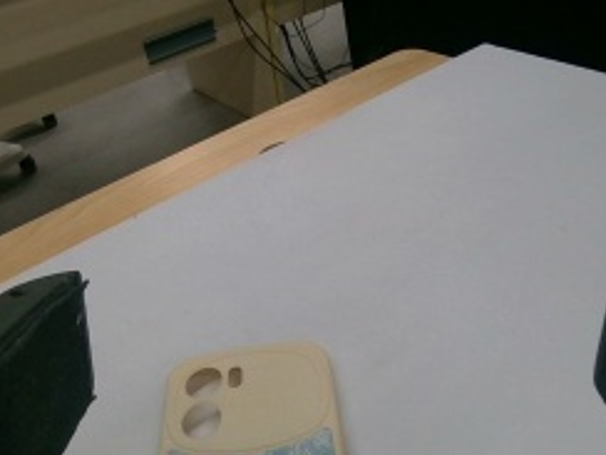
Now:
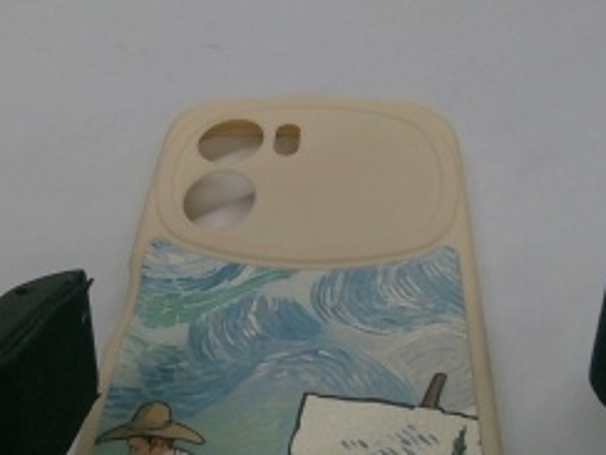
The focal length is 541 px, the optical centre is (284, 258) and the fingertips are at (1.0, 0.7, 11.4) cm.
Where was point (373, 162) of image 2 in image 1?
[283, 383]
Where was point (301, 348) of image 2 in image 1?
out of view
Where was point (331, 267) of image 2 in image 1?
[265, 450]
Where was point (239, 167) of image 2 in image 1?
[210, 399]
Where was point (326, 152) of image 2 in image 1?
[257, 381]
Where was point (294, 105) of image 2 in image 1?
[235, 354]
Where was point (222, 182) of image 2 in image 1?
[202, 410]
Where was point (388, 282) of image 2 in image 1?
[295, 453]
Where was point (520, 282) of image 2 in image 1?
[372, 437]
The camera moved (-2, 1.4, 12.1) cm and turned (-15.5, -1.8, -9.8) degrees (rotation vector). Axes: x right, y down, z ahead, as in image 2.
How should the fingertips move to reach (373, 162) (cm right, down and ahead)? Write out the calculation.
In image 1: (283, 383)
Lens distortion: small
Without the rotation = (283, 383) rotated by (15.5, 1.8, 9.8) degrees = (291, 235)
Parallax in x = 291 - 373 = -82 px
Pixels from centre = 291 - 284 = 7 px
Depth = (focal length · move right - pixels from centre · move ahead) / parallax = (541 · (-2) - 7 · 12.1) / (-82) = (-1082 - 84.7) / (-82) = -1166.7 / (-82) = 14.2 cm
Right of the camera = (x - centre x) · depth / focal length = (373 - 284) · 14.2 / 541 = 2.3 cm
Down from the camera = (y - centre y) · depth / focal length = (162 - 258) · 14.2 / 541 = -2.5 cm
Offset = (right, down, depth) - fingertips = (2.3, -2.5, 14.2) - (1.0, 0.7, 11.4) = (1.3, -3.2, 2.8) cm
Between the fingers? no
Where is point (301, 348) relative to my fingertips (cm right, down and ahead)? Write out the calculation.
In image 1: out of view, so can't triangulate
Estimated depth ≈ 11.1 cm
Right of the camera = (x - centre x) · depth / focal length = (301 - 284) · 11.1 / 541 = 0.3 cm
Down from the camera = (y - centre y) · depth / focal length = (348 - 258) · 11.1 / 541 = 1.8 cm
Offset = (right, down, depth) - fingertips = (0.3, 1.8, 11.1) - (1.0, 0.7, 11.4) = (-0.7, 1.1, -0.3) cm
Between the fingers? yes
